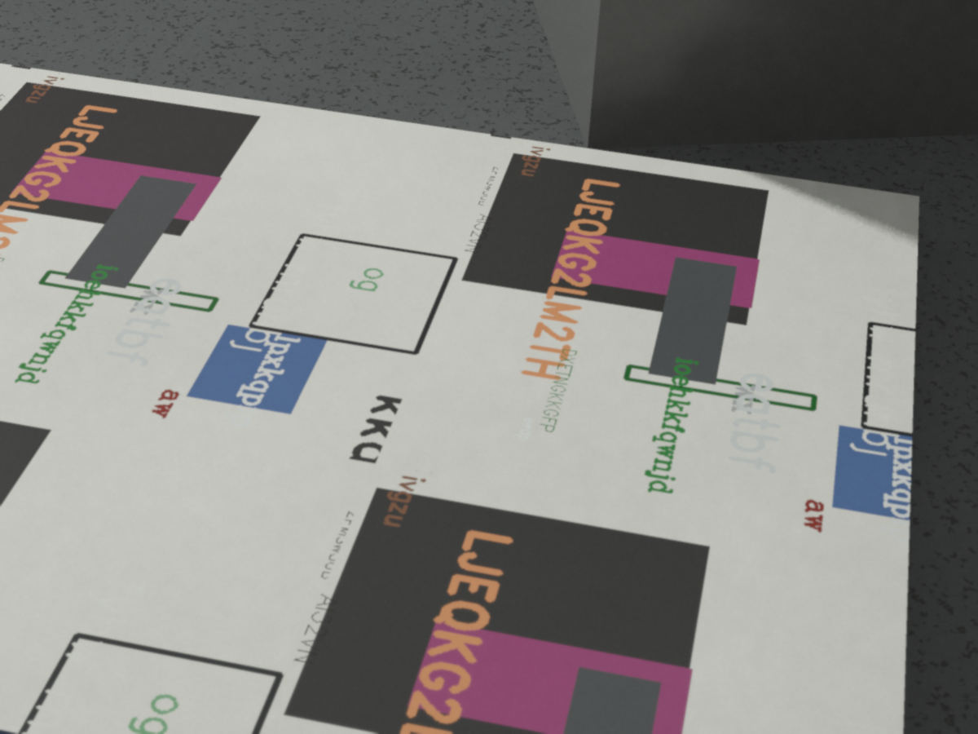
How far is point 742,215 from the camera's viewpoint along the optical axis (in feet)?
1.08

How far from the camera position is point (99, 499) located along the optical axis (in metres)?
0.26

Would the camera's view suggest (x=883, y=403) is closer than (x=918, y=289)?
Yes

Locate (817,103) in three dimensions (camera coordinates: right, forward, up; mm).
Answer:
(71, 369, 57)

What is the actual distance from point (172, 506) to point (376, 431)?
3.5cm

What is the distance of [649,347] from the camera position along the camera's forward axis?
295 millimetres

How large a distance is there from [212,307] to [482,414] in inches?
2.15

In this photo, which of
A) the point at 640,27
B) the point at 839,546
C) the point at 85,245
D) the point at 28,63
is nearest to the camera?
the point at 839,546

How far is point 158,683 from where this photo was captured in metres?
0.23

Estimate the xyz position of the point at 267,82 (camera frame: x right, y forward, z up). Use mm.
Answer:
(-50, 386, 64)

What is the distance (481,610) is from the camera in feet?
0.80

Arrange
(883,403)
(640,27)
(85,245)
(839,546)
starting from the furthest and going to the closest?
(640,27) → (85,245) → (883,403) → (839,546)

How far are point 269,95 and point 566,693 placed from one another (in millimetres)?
192

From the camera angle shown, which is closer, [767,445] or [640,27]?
[767,445]

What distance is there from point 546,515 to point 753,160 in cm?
13.5

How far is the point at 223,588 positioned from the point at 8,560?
3.2cm

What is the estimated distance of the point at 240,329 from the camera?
29.4 centimetres

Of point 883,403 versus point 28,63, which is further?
point 28,63

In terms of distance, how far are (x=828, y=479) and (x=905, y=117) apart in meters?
0.13

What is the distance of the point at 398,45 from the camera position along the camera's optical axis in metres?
0.40

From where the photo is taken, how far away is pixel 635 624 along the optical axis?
243mm

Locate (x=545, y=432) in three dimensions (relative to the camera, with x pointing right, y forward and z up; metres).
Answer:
(0.009, 0.276, -0.011)

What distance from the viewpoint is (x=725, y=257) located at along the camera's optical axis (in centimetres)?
31.8
